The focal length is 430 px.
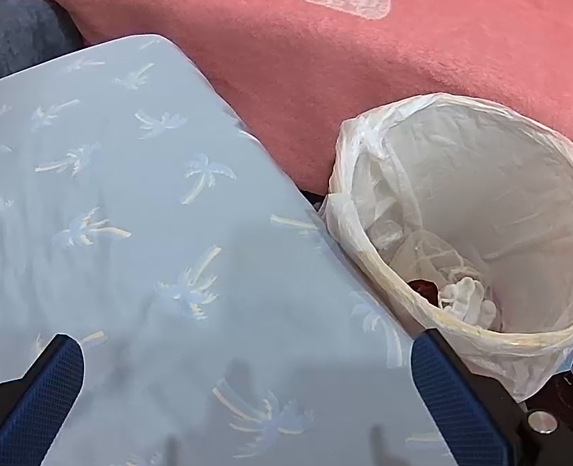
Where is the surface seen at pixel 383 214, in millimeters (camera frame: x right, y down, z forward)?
(97, -18, 420)

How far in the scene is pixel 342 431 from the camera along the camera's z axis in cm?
19.7

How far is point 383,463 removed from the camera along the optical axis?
0.187m

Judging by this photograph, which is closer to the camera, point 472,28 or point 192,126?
point 192,126

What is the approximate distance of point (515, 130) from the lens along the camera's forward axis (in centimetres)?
35.2

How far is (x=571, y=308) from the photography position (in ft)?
0.939

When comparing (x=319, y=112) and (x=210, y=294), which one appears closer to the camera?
(x=210, y=294)

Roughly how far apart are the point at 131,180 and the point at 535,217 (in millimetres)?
370

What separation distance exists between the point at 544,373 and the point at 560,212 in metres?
0.157

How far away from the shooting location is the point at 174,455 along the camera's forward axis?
0.609 feet

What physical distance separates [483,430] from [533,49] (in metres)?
0.467

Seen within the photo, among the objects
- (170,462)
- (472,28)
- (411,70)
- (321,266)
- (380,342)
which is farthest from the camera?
(472,28)

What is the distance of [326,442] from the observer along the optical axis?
19.4 centimetres

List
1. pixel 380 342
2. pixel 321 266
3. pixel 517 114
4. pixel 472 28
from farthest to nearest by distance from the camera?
pixel 472 28
pixel 517 114
pixel 321 266
pixel 380 342

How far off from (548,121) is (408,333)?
0.825 ft

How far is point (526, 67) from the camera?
364 millimetres

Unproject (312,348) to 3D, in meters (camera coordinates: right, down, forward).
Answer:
(0.015, 0.063, 0.226)

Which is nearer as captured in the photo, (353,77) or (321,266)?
(321,266)

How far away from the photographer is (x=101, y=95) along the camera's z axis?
1.234 feet

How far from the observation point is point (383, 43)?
0.383 m

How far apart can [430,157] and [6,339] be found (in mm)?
389

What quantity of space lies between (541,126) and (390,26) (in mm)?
182

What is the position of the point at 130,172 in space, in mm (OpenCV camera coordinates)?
(-119, -46, 310)
